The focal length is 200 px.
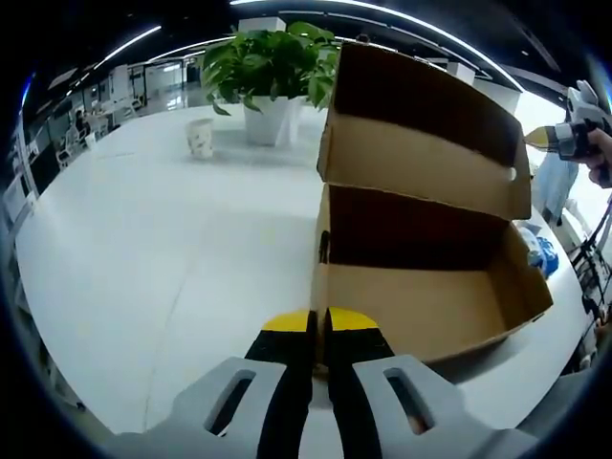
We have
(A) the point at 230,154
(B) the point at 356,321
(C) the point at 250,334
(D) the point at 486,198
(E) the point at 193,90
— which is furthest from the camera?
(E) the point at 193,90

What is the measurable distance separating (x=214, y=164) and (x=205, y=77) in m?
0.195

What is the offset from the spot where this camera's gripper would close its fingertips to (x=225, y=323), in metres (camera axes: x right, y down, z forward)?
(-0.084, 0.048, 0.039)

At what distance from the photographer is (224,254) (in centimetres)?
22.3

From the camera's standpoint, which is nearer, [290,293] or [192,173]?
[290,293]

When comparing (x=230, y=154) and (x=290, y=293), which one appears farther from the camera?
(x=230, y=154)

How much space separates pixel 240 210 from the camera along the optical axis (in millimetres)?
283

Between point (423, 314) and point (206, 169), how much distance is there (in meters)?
0.435

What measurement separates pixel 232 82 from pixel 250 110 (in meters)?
0.084

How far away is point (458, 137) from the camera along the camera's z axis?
194mm

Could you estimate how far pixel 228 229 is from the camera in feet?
0.828

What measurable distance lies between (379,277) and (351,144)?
0.495ft

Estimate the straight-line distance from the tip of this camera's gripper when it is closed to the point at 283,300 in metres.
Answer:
0.080

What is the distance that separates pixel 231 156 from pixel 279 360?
43.5 cm

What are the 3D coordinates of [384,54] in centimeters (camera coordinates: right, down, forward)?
(6.9, -16.6, 14.0)

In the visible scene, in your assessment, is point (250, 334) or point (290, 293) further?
point (290, 293)

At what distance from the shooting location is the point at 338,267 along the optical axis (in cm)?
22.4

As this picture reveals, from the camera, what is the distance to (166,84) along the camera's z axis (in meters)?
3.709

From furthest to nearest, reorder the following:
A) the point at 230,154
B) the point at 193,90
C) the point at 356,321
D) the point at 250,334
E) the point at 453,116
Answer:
the point at 193,90, the point at 230,154, the point at 453,116, the point at 250,334, the point at 356,321

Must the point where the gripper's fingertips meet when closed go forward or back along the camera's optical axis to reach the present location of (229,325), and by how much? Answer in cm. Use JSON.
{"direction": "forward", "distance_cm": 3.9}

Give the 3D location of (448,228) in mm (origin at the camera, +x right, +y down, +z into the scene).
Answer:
(156, 8, 200)

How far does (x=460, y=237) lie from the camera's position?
20.9 cm

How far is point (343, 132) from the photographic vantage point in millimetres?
201

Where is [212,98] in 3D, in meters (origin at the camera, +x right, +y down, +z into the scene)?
(-0.246, -0.298, 0.376)

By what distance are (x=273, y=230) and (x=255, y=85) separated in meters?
0.302

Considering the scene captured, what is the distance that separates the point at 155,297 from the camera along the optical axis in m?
0.163

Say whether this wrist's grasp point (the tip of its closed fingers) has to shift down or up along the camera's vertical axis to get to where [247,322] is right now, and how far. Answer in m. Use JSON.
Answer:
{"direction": "down", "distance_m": 0.046}
